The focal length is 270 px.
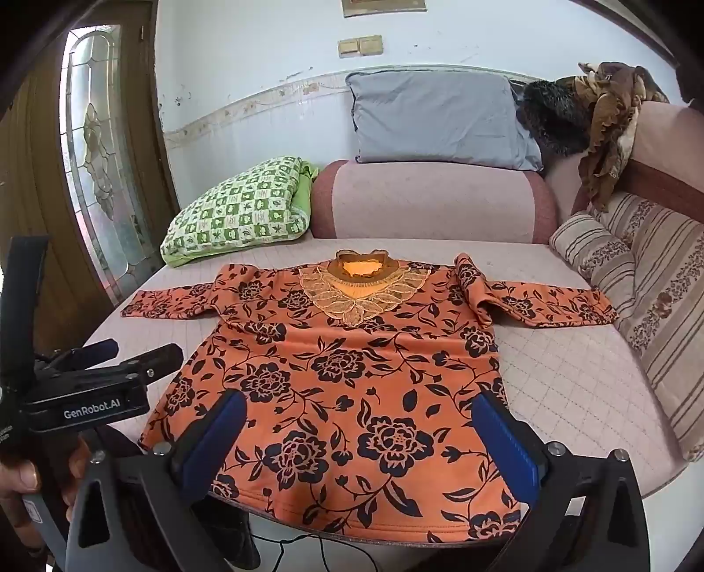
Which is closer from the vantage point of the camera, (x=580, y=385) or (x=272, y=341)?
(x=580, y=385)

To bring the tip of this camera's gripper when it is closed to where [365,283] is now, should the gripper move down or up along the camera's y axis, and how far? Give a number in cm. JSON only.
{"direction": "up", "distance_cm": 9.1}

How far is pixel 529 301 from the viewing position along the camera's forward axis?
45.0 centimetres

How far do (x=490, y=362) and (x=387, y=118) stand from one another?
84.2cm

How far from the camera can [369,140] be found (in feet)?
2.650

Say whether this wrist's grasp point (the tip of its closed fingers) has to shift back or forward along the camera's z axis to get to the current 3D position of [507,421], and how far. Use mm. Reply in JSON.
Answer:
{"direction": "back", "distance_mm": 43}

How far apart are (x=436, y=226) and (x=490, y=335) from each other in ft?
1.569

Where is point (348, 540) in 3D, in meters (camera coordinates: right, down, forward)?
(-0.007, 0.235, 0.203)

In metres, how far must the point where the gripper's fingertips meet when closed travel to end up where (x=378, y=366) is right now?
0.247

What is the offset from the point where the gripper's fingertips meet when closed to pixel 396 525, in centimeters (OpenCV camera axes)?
(4.0, 17.4, 7.3)

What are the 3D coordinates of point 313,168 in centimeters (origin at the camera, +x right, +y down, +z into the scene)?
(-16.2, -54.9, 94.9)

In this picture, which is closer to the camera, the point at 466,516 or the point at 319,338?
the point at 466,516

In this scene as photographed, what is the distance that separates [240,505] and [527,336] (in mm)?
483

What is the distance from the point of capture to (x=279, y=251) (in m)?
0.777

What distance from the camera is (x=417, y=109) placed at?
28.32 inches

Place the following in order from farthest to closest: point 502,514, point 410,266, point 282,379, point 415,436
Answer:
point 410,266 > point 282,379 > point 415,436 > point 502,514

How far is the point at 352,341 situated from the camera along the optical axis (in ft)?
1.309

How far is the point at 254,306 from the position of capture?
523 mm

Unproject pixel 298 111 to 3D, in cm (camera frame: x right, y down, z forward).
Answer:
(-23.4, -83.1, 90.3)

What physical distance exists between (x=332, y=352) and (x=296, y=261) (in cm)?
37.8

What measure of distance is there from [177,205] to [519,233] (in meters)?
1.587

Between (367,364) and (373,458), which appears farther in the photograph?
(367,364)

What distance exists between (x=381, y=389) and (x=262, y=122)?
3.975 ft

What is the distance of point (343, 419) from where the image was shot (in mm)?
301

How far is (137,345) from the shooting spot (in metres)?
0.449

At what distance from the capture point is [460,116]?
27.30 inches

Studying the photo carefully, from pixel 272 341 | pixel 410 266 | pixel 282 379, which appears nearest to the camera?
pixel 282 379
